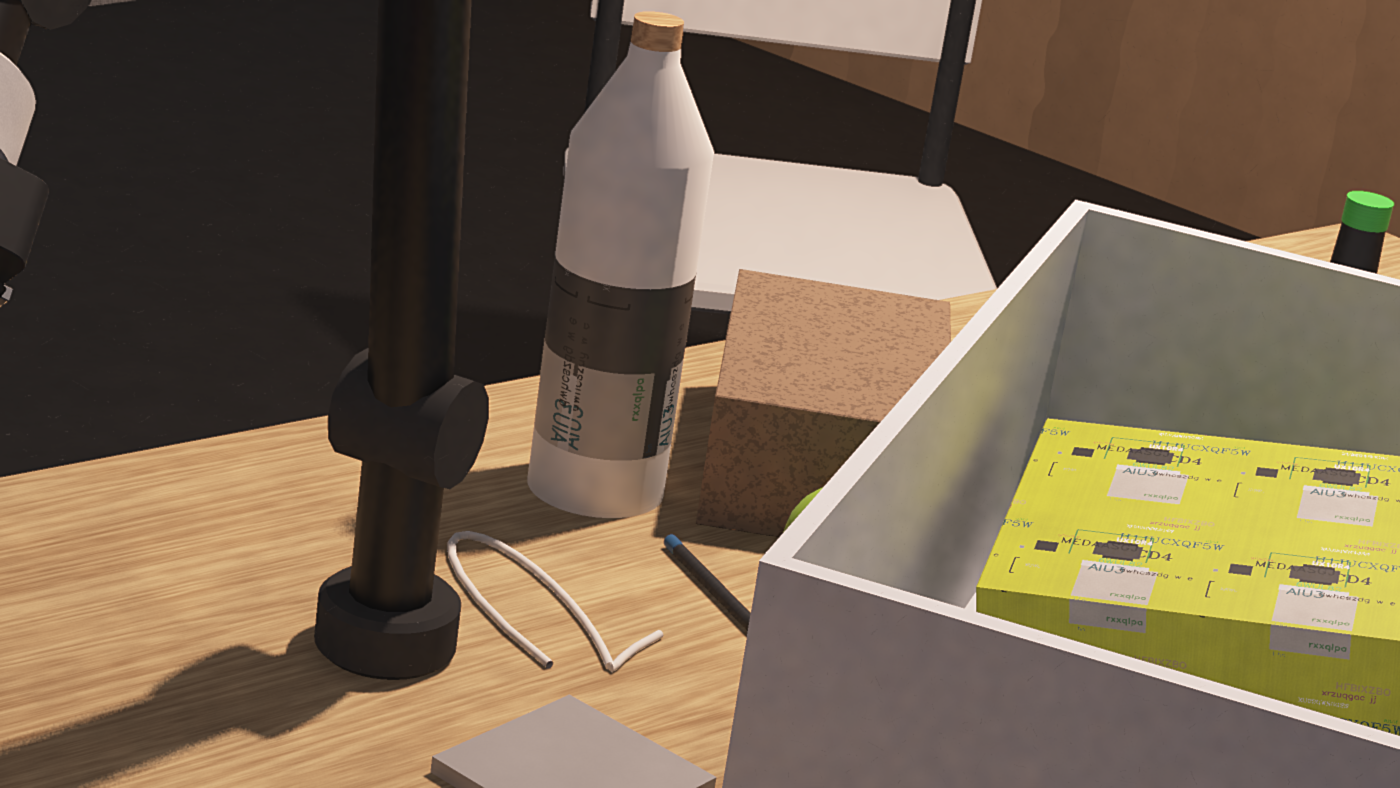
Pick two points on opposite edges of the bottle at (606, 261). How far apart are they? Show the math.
Physical size ≈ 8.7 cm
Edges: (555, 254), (695, 274)
Size in the image = √((695 − 555)² + (274 − 254)²) = 141 px
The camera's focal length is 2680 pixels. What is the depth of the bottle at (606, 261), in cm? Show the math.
Distance = focal length × physical size ÷ size in the image = 2680 × 8.7 ÷ 141 = 165.4 cm
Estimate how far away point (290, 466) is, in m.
1.68
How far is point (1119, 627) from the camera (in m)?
1.39
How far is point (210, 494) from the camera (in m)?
1.63
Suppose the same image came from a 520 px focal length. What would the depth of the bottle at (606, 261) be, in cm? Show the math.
Distance = focal length × physical size ÷ size in the image = 520 × 8.7 ÷ 141 = 32.1 cm
